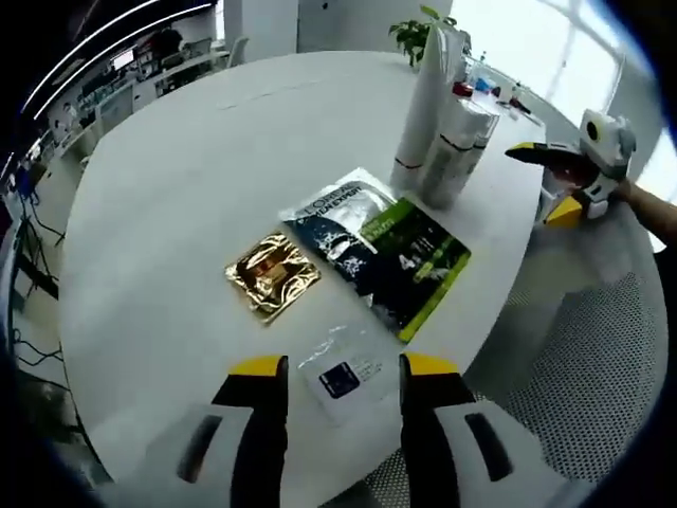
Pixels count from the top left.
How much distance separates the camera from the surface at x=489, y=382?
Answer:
Its depth is about 15.2 centimetres.
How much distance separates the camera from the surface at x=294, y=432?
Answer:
Its depth is about 12.0 centimetres.
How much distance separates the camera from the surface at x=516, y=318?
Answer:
Its depth is about 18.8 centimetres.
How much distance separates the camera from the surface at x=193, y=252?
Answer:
Its depth is about 18.5 centimetres.
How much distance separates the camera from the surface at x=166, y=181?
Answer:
Its depth is about 23.5 centimetres.
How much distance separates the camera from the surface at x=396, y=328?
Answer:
Its depth is about 16.4 centimetres.
